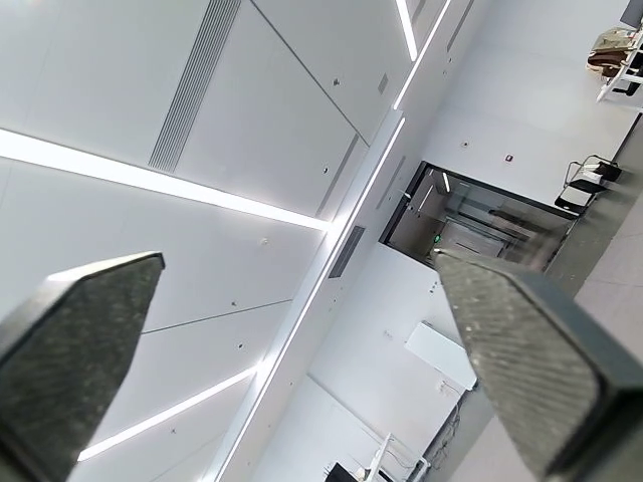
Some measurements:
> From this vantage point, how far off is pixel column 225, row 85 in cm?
173.2 cm
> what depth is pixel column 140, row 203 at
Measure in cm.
161.5 cm
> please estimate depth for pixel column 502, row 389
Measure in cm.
6.3 cm
